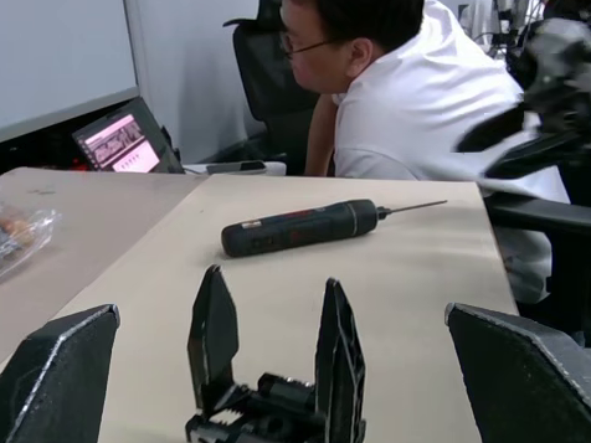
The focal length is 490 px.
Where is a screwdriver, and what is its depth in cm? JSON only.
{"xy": [354, 217], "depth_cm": 52.1}
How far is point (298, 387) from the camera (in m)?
0.24
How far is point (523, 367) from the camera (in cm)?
7.5
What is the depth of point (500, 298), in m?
0.42
